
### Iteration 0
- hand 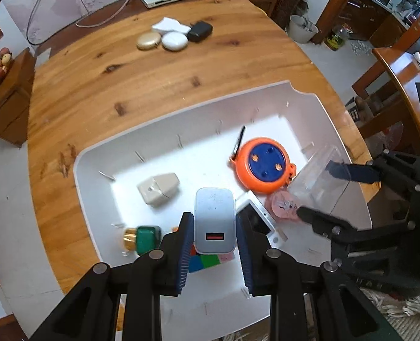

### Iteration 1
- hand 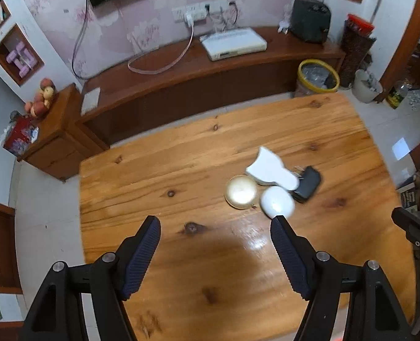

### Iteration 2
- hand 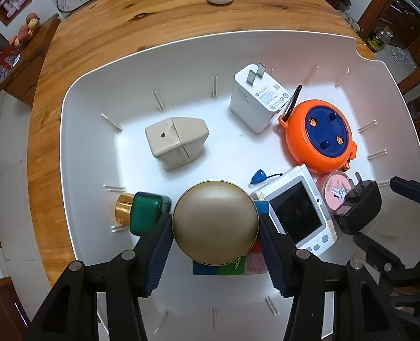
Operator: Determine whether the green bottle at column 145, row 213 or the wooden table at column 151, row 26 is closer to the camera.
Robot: That would be the green bottle.
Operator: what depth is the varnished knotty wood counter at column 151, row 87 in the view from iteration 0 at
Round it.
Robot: About 0.29 m from the camera.
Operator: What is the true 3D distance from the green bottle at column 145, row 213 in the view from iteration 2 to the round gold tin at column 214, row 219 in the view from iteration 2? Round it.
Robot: ~0.06 m
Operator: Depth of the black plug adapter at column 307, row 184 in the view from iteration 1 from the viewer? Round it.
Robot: The camera is 0.27 m from the black plug adapter at column 307, row 184 in the view from iteration 1.
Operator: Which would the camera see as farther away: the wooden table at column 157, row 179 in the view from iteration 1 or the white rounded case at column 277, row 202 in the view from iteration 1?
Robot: It would be the wooden table.
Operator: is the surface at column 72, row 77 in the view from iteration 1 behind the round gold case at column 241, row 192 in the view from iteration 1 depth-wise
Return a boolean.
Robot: true
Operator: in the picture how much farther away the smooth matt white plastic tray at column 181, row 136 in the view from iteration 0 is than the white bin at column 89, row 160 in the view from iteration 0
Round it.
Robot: Around 0.05 m deeper.
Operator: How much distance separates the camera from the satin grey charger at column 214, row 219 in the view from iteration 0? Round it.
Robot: Looks like 0.12 m.
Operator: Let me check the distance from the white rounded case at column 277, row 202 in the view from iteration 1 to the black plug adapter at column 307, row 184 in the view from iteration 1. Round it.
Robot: My estimate is 0.06 m.
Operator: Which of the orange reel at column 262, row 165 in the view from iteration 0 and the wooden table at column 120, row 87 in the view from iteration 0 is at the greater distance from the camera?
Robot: The wooden table, I'd say.
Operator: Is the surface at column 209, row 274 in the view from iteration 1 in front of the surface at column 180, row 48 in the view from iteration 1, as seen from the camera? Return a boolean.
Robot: true
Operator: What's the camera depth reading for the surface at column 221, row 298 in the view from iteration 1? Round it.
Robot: I'd say 0.24 m.
